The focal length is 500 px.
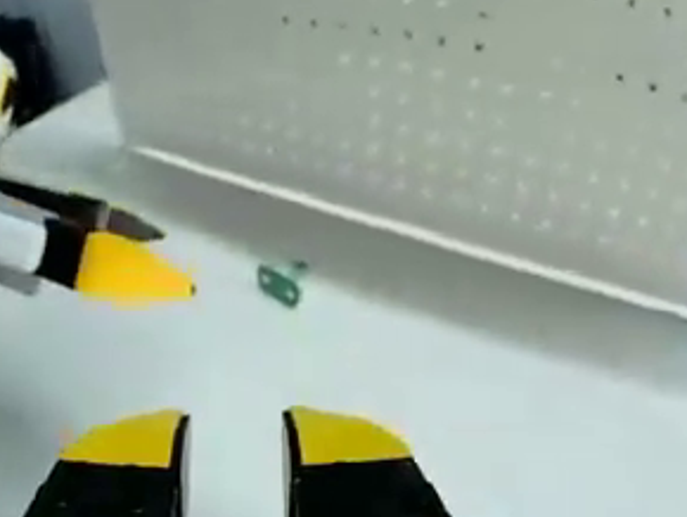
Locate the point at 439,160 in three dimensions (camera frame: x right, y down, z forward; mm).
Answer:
(77, -75, 389)

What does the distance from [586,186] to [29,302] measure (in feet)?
1.504

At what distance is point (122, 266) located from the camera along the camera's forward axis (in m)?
0.188

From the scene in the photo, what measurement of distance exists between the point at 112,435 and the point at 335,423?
0.151ft

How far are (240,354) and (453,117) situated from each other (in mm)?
231

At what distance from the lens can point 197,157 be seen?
0.508 m

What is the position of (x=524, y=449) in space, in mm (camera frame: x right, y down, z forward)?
(121, 124, 295)

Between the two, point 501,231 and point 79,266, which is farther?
point 501,231

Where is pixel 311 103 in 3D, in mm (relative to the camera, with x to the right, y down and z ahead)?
(-25, -129, 405)

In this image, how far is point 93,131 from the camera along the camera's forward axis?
58.9 centimetres

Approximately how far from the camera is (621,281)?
38.1 centimetres

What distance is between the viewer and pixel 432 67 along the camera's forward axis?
1.117 feet

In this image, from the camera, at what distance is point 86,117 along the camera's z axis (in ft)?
2.040

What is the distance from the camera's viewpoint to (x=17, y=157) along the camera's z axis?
544 millimetres

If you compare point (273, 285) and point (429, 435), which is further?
point (273, 285)

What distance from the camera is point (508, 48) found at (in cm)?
30.7

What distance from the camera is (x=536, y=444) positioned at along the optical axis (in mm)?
298

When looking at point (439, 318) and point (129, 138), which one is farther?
point (129, 138)

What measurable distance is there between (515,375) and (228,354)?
20.4 centimetres

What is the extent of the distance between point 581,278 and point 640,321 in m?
0.067

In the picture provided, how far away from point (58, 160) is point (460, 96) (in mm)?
480

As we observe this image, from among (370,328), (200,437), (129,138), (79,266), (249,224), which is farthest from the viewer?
(129,138)

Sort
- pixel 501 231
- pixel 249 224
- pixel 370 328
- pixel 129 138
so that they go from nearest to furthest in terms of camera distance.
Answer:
1. pixel 370 328
2. pixel 501 231
3. pixel 249 224
4. pixel 129 138
